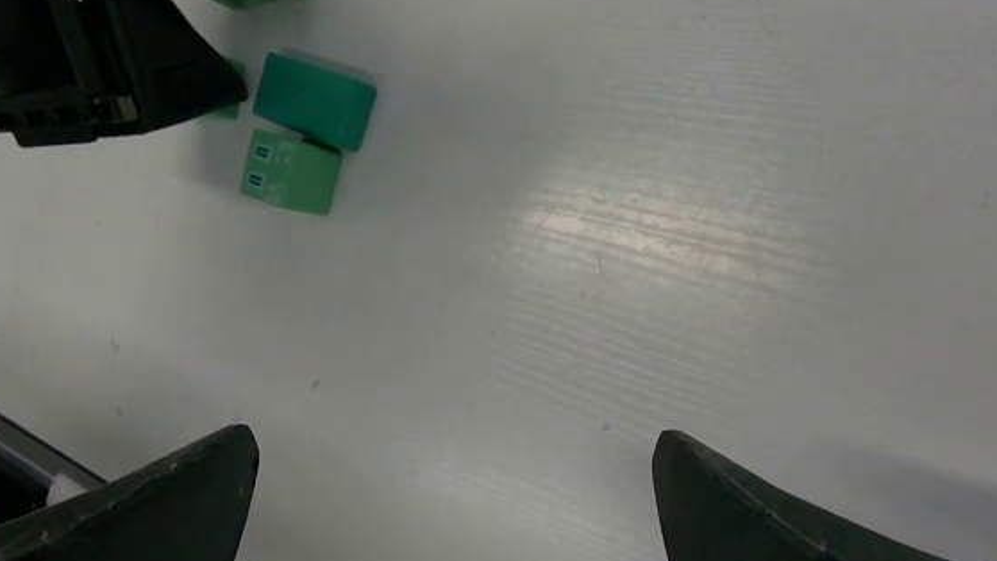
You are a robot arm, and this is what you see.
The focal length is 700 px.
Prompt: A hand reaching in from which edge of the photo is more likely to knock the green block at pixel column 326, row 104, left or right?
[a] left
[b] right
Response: [a] left

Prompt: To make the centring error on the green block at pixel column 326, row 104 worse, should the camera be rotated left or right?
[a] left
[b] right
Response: [b] right

